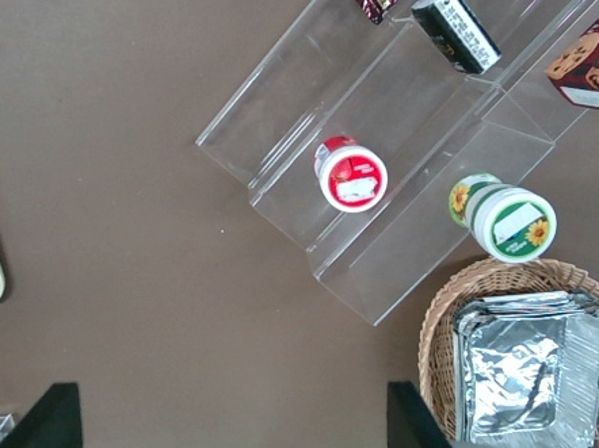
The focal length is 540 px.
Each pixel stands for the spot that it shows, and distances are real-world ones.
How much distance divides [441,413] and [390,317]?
14.3 cm

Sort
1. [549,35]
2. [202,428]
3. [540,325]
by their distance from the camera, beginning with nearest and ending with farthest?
[549,35] < [540,325] < [202,428]

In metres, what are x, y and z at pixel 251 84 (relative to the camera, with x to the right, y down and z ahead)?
(-0.050, -0.147, 0.557)

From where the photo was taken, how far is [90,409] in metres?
0.692

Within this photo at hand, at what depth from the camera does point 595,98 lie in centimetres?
44.3

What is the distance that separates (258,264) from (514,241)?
0.308 m

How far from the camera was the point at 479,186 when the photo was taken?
0.445 m

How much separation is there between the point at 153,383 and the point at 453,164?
44.1 centimetres

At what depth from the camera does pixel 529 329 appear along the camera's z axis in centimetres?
60.7

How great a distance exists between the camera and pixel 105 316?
634mm

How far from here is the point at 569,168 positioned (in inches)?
24.56

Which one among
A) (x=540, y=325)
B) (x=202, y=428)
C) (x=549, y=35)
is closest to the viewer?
(x=549, y=35)

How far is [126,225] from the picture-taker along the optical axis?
600mm

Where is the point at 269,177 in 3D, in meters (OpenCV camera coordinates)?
(-0.033, -0.050, 0.585)

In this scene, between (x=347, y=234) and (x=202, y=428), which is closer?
(x=347, y=234)

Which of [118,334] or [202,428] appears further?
[202,428]

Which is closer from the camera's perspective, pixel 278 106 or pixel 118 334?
pixel 278 106

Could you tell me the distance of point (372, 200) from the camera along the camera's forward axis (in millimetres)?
410

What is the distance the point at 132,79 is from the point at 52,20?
9.4cm

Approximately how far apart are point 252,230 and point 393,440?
1.592ft

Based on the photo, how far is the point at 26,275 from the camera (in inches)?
24.01

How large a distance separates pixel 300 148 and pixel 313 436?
0.384m

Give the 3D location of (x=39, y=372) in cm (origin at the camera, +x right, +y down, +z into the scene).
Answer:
(-32.0, 18.4, 65.9)
